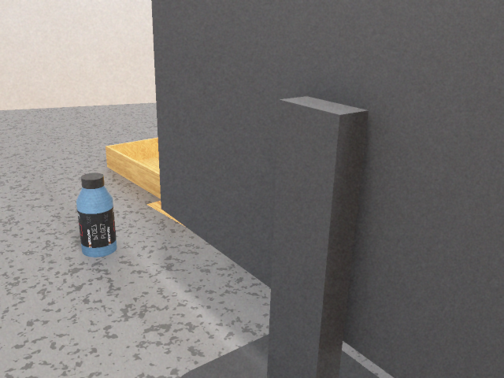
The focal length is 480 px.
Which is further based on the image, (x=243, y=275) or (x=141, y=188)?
(x=141, y=188)

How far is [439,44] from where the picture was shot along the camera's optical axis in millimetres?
249

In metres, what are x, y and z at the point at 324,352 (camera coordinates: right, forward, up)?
(0.052, 0.345, -0.117)

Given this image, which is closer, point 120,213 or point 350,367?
point 350,367

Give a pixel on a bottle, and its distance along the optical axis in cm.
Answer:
[96,216], 65.9 cm

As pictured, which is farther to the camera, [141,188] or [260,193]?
[141,188]

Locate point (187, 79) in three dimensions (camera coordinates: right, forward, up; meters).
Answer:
(-0.062, 0.465, 0.105)

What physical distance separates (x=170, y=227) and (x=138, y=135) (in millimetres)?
601

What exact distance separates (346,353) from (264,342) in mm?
85

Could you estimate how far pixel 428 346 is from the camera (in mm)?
294

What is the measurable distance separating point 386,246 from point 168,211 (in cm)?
31.5

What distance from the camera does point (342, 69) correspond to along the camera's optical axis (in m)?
0.305

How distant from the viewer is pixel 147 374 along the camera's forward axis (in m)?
0.469

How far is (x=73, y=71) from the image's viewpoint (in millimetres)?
3664

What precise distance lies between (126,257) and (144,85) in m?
3.367

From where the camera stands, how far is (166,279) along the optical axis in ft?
2.069

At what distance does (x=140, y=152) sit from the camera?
1.086m

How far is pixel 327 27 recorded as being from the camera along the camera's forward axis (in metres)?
0.309
